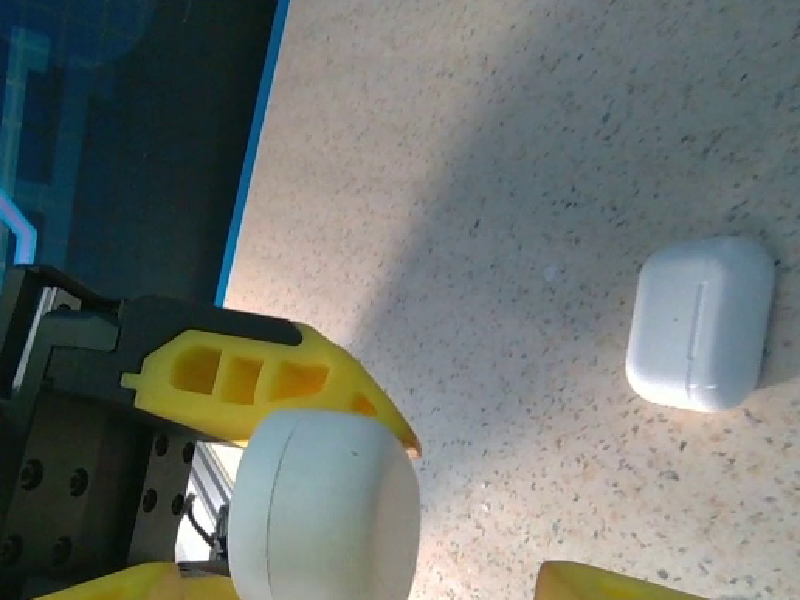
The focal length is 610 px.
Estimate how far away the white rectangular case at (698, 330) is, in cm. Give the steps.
Real span: about 5.8 cm
Opposite edges: (686, 408), (714, 238)
Apparent span = sqrt((714 - 686)^2 + (408 - 238)^2) = 172 px
Distance = focal length * real span / apparent span = 610 * 5.8 / 172 = 20.6 cm
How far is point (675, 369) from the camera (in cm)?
20.6
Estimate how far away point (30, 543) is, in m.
0.134
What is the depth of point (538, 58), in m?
0.306
